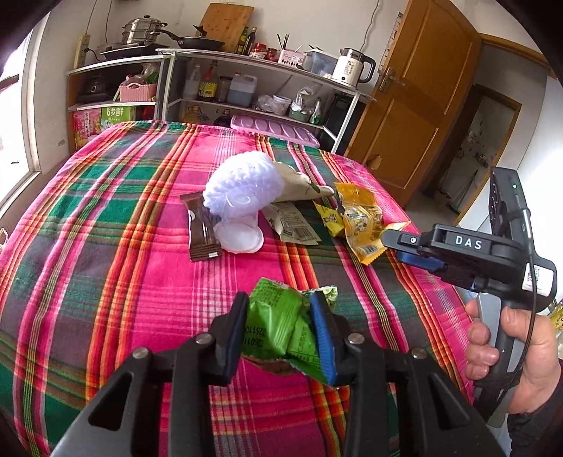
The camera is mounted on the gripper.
(1) Quick one: depth of point 406,191? Give it in cm. Round it.
Solution: 155 cm
(2) How far is point 219,287 from where the picture was taken? Give it in cm. Round it.
Solution: 15 cm
(3) Give an estimate of the distance between point 408,77 and point 434,117. Give it in cm. Round it.
Solution: 40 cm
